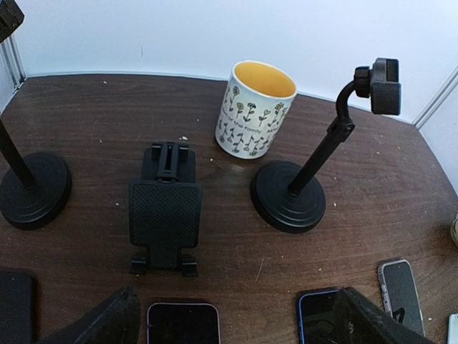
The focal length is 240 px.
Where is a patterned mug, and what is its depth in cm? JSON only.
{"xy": [260, 94], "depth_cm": 26.1}
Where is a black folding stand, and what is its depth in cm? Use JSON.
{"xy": [288, 198], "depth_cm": 31.3}
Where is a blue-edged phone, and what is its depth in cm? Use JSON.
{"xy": [315, 304], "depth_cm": 24.6}
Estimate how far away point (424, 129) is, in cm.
65.3
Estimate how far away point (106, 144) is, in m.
0.312
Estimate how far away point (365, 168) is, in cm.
42.6
